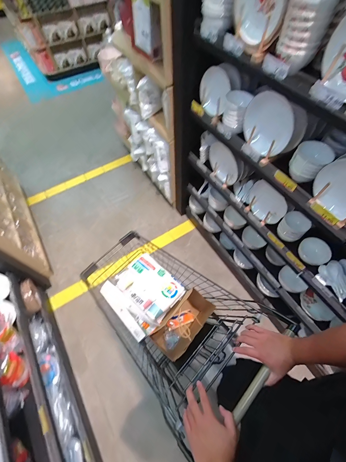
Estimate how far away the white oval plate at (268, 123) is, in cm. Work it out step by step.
Edges: (270, 90), (270, 157)
Physical size ≈ 25.0 cm
Size in pixels = 157 − 90 = 67 px
Focal length ≈ 210 px
Depth = focal length × physical size / size in pixels = 210 × 25.0 / 67 = 78.4 cm
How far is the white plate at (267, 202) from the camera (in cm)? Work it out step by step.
Edges: (251, 188), (283, 217)
Physical size ≈ 20.8 cm
Size in pixels = √((283 − 251)² + (217 − 188)²) = 43 px
Depth = focal length × physical size / size in pixels = 210 × 20.8 / 43 = 101.6 cm
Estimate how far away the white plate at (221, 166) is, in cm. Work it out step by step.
Edges: (215, 141), (231, 185)
Physical size ≈ 24.6 cm
Size in pixels = √((231 − 215)² + (185 − 141)²) = 47 px
Depth = focal length × physical size / size in pixels = 210 × 24.6 / 47 = 109.9 cm
